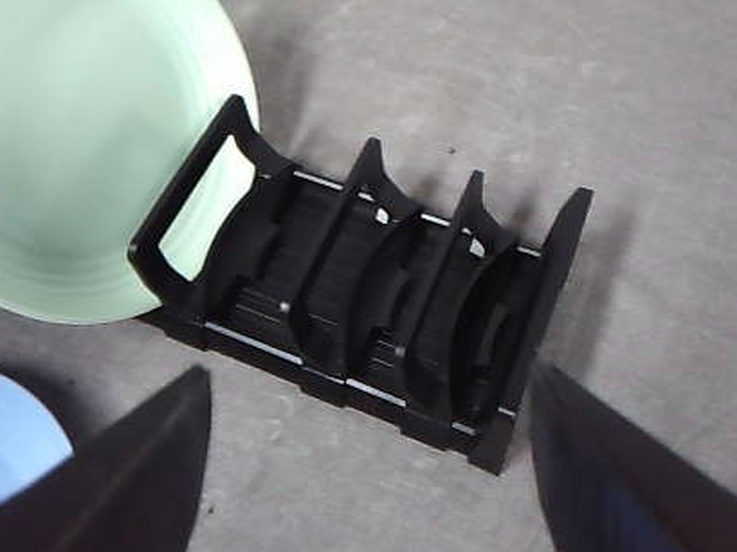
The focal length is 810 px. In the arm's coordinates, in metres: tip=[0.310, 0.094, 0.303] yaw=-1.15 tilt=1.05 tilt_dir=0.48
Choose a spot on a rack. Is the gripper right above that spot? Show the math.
Rack: at (370, 289)
Going straight down, the gripper lands: below the image
Gap right in the image ≈ -0.021 m
Gap up in the image ≈ 0.171 m
Image right, in the arm's axes = (cos(yaw), sin(yaw)) = (cos(-1.15), sin(-1.15)) = (0.408, -0.913)
Image up, in the arm's axes = (-sin(yaw), cos(yaw)) = (0.913, 0.408)
Move = gap right × image right + gap up × image up = -0.021 × (0.408, -0.913) + 0.171 × (0.913, 0.408) = (0.148, 0.089) m
New position = tip + move = (0.310, 0.094) + (0.148, 0.089) = (0.458, 0.183) m
Distance to move = √(0.148² + 0.089²) = 0.173 m
Lined up (within 0.02 m)? 0.173 ≥ 0.02, so no
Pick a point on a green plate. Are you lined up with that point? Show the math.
Green plate: at (47, 110)
Going straight down, the gripper lands: below the image
Gap right in the image ≈ -0.175 m
Gap up in the image ≈ 0.231 m
Image right, in the arm's axes = (cos(yaw), sin(yaw)) = (cos(-1.15), sin(-1.15)) = (0.408, -0.913)
Image up, in the arm's axes = (-sin(yaw), cos(yaw)) = (0.913, 0.408)
Move = gap right × image right + gap up × image up = -0.175 × (0.408, -0.913) + 0.231 × (0.913, 0.408) = (0.140, 0.254) m
New position = tip + move = (0.310, 0.094) + (0.140, 0.254) = (0.450, 0.348) m
Distance to move = √(0.140² + 0.254²) = 0.290 m
Lined up (within 0.02 m)? 0.290 ≥ 0.02, so no
